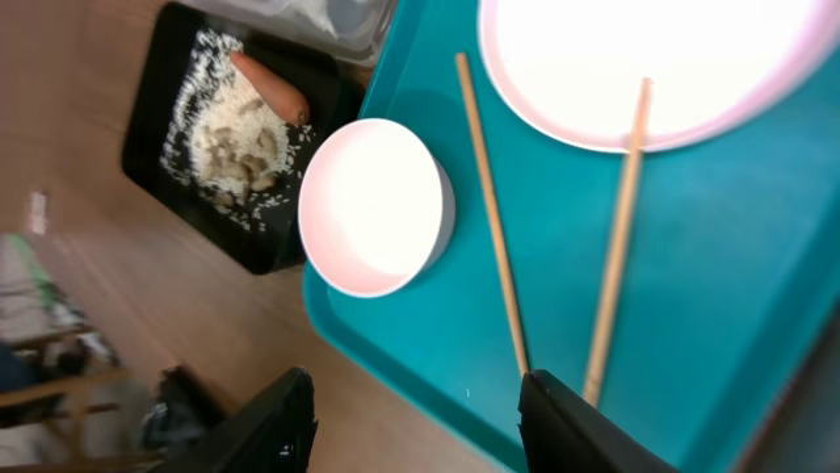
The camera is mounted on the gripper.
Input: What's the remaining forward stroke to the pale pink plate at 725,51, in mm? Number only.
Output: 176
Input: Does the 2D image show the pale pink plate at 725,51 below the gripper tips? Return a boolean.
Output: False
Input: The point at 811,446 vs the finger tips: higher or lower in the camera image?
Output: Lower
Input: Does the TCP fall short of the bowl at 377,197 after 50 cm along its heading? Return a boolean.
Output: False
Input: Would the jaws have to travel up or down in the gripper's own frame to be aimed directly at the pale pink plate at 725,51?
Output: up
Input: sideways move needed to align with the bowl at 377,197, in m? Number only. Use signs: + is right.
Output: -0.032
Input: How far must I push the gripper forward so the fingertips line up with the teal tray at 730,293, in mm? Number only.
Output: 122
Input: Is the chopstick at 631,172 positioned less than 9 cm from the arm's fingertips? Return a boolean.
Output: False
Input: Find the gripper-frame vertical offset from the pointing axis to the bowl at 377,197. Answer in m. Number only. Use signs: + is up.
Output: -0.041
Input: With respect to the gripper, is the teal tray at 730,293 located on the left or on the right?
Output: right
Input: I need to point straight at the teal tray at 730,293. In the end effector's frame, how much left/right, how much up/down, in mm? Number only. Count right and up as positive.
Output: 167, -51
